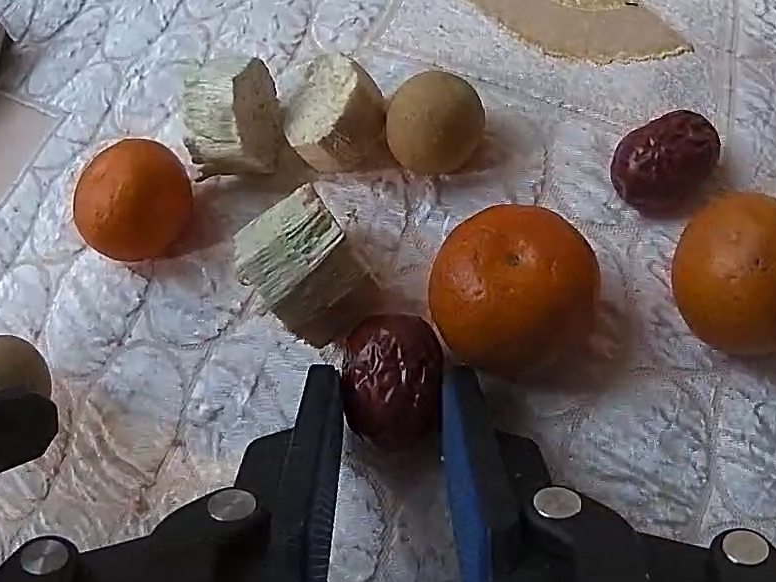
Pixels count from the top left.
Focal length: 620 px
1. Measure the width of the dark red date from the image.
About 19 millimeters
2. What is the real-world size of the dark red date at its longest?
About 28 millimeters
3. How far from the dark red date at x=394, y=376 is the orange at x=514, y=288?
About 28 millimeters
